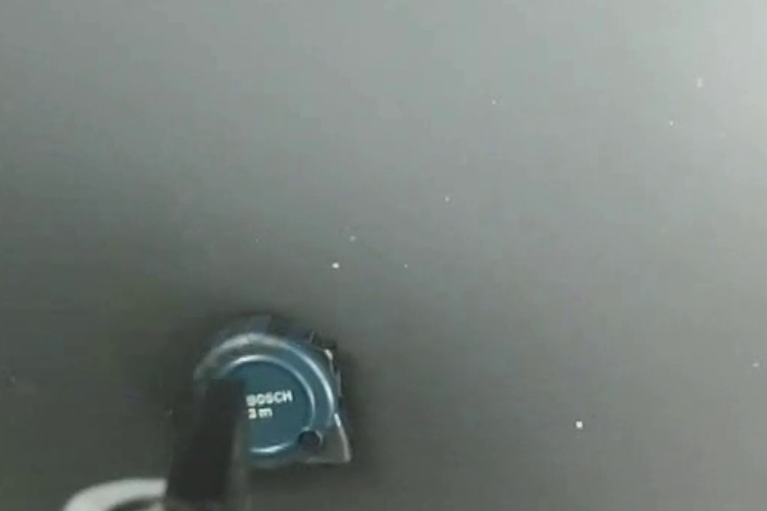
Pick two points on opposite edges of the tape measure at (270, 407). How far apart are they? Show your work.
Physical size ≈ 6.0 cm
Endpoints: (260, 317), (277, 466)
Size in the image = √((277 − 260)² + (466 − 317)²) = 150 px
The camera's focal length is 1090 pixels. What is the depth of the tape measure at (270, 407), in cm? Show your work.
Distance = focal length × physical size / size in the image = 1090 × 6.0 / 150 = 43.6 cm
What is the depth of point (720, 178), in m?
0.435
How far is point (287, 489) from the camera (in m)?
0.470
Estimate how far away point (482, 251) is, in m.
0.445
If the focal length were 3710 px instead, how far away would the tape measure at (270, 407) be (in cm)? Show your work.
Distance = focal length × physical size / size in the image = 3710 × 6.0 / 150 = 148.4 cm
